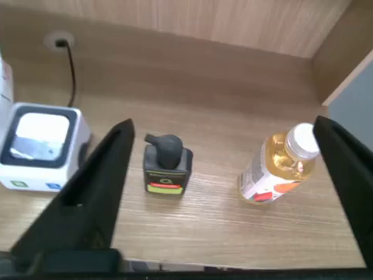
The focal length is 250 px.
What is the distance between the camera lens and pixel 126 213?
0.404 m

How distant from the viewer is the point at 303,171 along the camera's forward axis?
1.004 feet

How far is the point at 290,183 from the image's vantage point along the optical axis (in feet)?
1.051

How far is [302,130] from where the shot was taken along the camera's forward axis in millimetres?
287

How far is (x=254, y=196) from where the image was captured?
0.399 m

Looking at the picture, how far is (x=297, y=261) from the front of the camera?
0.392 metres

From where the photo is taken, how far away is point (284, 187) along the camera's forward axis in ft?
1.103

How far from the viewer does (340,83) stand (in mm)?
495

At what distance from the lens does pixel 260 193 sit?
381 mm
